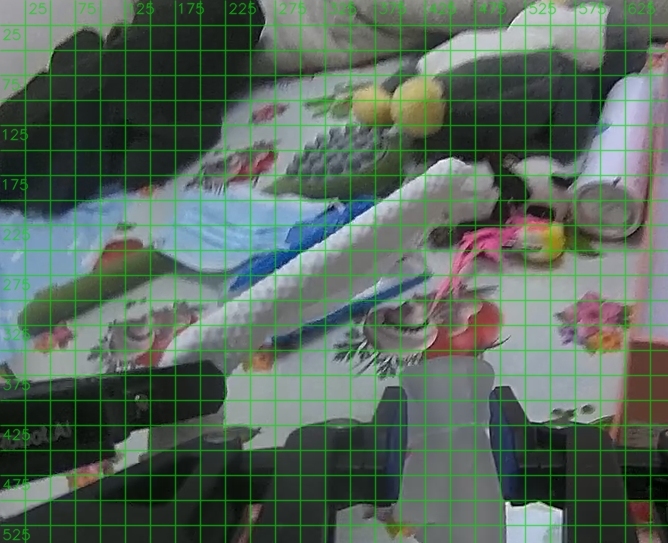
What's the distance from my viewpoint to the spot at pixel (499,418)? 12.3 centimetres
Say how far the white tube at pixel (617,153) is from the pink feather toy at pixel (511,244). 11.4 centimetres
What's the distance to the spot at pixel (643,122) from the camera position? 42.4 centimetres
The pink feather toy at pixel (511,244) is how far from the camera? 41.6 centimetres
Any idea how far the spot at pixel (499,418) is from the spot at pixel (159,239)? 47.3 centimetres
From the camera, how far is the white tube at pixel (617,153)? 39.7 centimetres
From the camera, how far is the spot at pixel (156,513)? 7.3 centimetres
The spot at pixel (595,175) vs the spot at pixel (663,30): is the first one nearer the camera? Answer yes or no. Yes
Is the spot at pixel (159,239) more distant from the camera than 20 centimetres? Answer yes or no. Yes
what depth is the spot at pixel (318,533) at 7.0 centimetres
